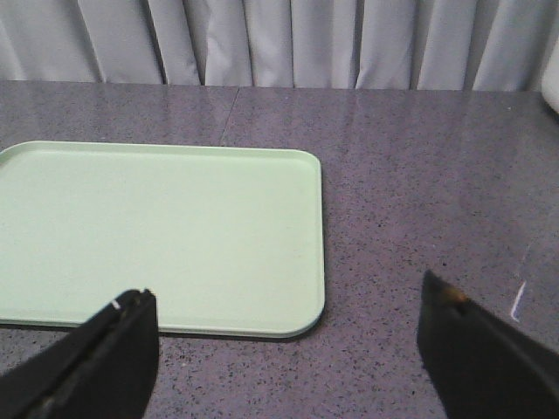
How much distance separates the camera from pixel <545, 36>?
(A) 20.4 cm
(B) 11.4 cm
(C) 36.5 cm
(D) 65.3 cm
(D)
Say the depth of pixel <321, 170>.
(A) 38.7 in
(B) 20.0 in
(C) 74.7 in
(B)
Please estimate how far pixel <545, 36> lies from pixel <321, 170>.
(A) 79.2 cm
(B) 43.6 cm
(B)
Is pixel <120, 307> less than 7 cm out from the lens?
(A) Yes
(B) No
(B)
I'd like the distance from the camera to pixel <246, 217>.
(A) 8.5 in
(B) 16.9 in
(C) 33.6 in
(B)
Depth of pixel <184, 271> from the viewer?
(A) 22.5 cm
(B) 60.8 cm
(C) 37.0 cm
(C)
